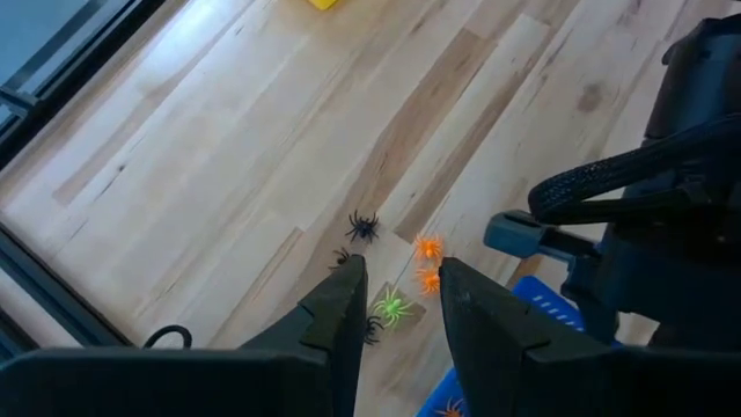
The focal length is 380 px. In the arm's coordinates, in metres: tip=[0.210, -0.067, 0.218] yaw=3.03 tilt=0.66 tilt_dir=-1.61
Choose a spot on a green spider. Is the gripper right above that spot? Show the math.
Green spider: at (389, 306)
Where the gripper would land: (400, 312)
Error right in the picture ≈ -0.010 m
Error up in the picture ≈ 0.005 m
Picture right, in the arm's axes = (cos(yaw), sin(yaw)) = (cos(3.03), sin(3.03)) = (-0.994, 0.111)
Picture up, in the arm's axes = (-sin(yaw), cos(yaw)) = (-0.111, -0.994)
Move = error right * picture right + error up * picture up = -0.010 * (-0.994, 0.111) + 0.005 * (-0.111, -0.994) = (0.009, -0.006) m
Target = tip + move = (0.210, -0.067) + (0.009, -0.006) = (0.219, -0.073) m
Distance to move = sqrt(0.009^2 + (-0.006)^2) = 0.011 m
Lined up (within 0.02 m)? 0.011 < 0.02, so yes
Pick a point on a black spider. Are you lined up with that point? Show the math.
Black spider: at (364, 224)
Where the gripper would land: (400, 312)
Error right in the picture ≈ -0.032 m
Error up in the picture ≈ 0.081 m
Picture right, in the arm's axes = (cos(yaw), sin(yaw)) = (cos(3.03), sin(3.03)) = (-0.994, 0.111)
Picture up, in the arm's axes = (-sin(yaw), cos(yaw)) = (-0.111, -0.994)
Move = error right * picture right + error up * picture up = -0.032 * (-0.994, 0.111) + 0.081 * (-0.111, -0.994) = (0.023, -0.084) m
Target = tip + move = (0.210, -0.067) + (0.023, -0.084) = (0.233, -0.151) m
Distance to move = sqrt(0.023^2 + (-0.084)^2) = 0.087 m
Lined up (within 0.02 m)? 0.087 >= 0.02, so no
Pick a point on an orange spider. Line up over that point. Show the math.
Orange spider: at (428, 276)
Where the gripper would land: (400, 312)
Error right in the picture ≈ 0.027 m
Error up in the picture ≈ 0.031 m
Picture right, in the arm's axes = (cos(yaw), sin(yaw)) = (cos(3.03), sin(3.03)) = (-0.994, 0.111)
Picture up, in the arm's axes = (-sin(yaw), cos(yaw)) = (-0.111, -0.994)
Move = error right * picture right + error up * picture up = 0.027 * (-0.994, 0.111) + 0.031 * (-0.111, -0.994) = (-0.030, -0.028) m
Target = tip + move = (0.210, -0.067) + (-0.030, -0.028) = (0.180, -0.095) m
Distance to move = sqrt((-0.030)^2 + (-0.028)^2) = 0.041 m
Lined up already (within 0.02 m)? 0.041 >= 0.02, so no
